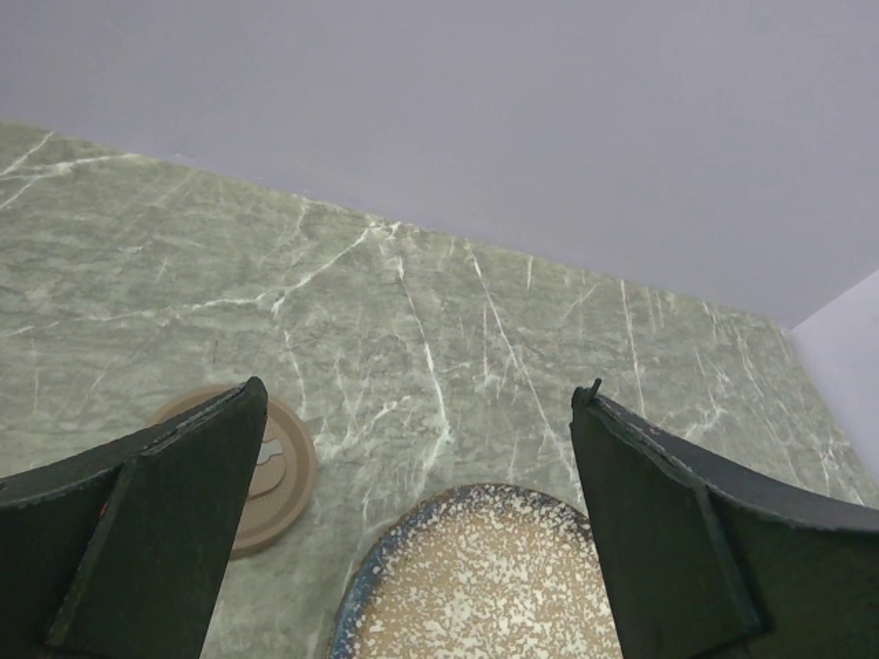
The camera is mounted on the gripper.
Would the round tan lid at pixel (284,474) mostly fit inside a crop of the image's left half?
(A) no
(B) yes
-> (B) yes
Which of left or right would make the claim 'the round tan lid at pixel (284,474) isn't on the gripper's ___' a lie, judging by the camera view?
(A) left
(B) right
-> (A) left
